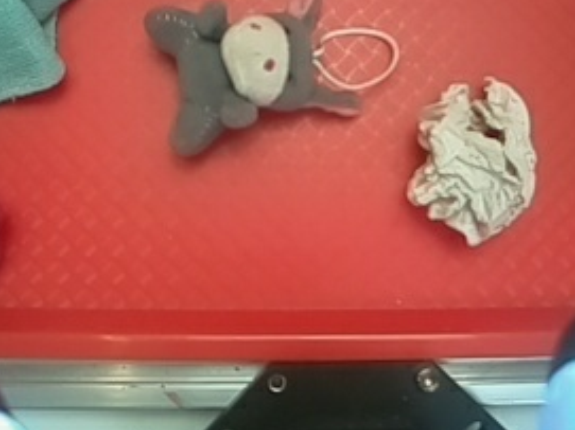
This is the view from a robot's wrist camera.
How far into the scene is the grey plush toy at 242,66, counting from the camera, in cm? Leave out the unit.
25
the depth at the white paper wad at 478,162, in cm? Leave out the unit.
27
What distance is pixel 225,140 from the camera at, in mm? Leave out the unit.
292
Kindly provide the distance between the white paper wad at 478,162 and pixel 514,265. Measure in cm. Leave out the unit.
5
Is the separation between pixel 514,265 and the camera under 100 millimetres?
no
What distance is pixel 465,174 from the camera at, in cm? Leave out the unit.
27
